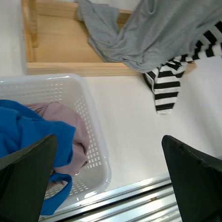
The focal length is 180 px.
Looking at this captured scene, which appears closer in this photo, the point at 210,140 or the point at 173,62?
the point at 173,62

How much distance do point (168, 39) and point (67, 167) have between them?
44.7cm

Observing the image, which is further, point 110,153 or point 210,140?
point 210,140

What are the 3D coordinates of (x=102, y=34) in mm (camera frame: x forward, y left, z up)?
(582, 26, 245)

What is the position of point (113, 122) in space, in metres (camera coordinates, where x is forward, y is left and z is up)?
(0.524, -0.007, -0.033)

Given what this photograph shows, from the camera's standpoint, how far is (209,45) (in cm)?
50.1

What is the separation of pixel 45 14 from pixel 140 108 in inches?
16.53

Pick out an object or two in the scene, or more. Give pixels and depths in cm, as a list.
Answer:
- basket (96,148): 38.3 cm

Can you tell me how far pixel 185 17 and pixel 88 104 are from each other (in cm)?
34.4

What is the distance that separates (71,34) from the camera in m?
0.577

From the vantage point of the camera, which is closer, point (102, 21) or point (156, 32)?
point (156, 32)

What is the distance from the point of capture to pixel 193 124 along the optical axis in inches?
24.60

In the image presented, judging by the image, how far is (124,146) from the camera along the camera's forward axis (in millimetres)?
509

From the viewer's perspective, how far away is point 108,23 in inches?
23.62

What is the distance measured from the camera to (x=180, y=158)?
0.110m

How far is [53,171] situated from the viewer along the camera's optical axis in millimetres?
349

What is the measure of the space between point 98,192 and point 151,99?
14.13 inches

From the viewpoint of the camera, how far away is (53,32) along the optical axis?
557mm
